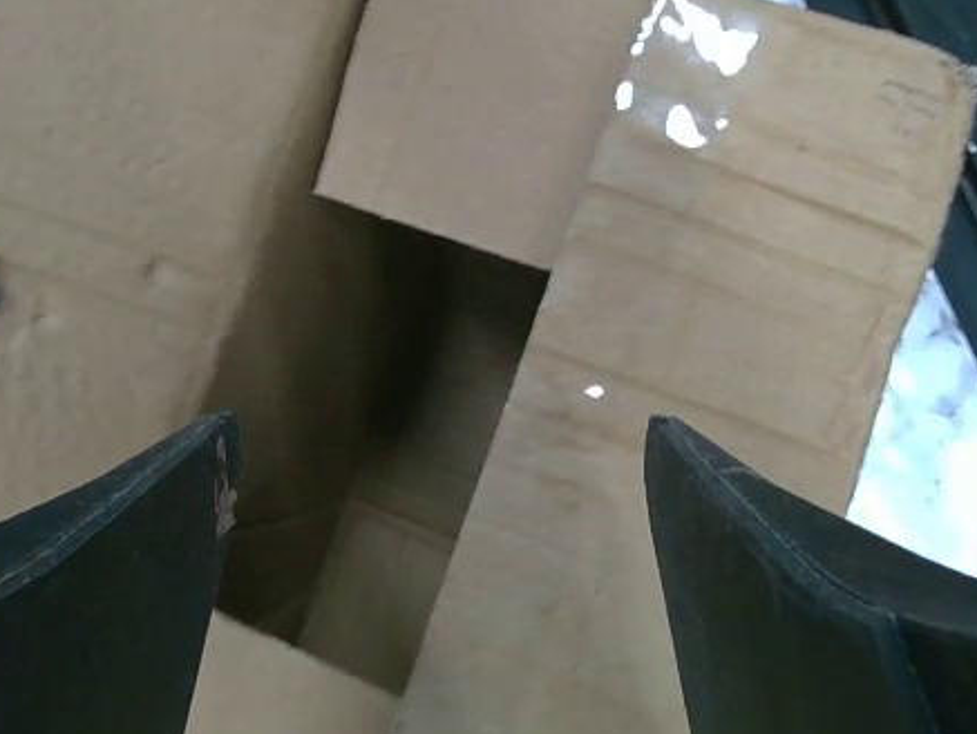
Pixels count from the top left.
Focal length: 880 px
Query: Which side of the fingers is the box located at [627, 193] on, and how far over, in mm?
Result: Looks like 39 mm to the right.
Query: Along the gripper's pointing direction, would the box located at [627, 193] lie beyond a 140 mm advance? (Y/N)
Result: N
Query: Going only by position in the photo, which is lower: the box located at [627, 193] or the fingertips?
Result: In the photo, the fingertips appear lower than the box located at [627, 193].
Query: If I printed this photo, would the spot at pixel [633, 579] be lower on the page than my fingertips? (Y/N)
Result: Y.
